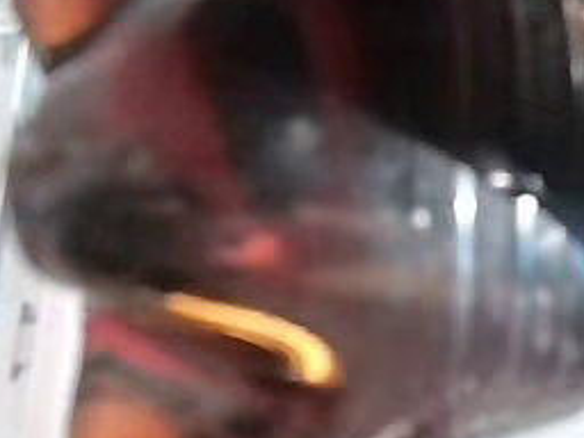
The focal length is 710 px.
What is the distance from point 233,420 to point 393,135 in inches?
1.71

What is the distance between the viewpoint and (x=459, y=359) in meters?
0.093

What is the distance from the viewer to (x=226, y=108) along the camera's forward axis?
91 millimetres

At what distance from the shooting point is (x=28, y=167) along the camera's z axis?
0.100m

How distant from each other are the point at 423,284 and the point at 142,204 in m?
0.035

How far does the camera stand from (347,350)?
9.2 cm

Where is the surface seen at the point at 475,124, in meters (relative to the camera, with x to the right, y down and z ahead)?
(0.023, -0.012, 0.091)

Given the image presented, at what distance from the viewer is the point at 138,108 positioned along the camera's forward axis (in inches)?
3.68

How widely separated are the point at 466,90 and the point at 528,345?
3.6 cm

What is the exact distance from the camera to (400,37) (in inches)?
3.66

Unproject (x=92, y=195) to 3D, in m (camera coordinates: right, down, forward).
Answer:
(-0.023, -0.003, 0.093)

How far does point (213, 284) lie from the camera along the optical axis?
89 mm

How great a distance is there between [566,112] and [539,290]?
2.4 centimetres

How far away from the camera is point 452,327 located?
91 mm

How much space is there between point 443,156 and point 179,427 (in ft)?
0.166

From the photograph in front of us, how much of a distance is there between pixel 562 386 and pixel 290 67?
0.193 feet

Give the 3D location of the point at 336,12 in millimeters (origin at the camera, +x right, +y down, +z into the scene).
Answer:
(6, -26, 94)

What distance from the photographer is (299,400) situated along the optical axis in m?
0.095
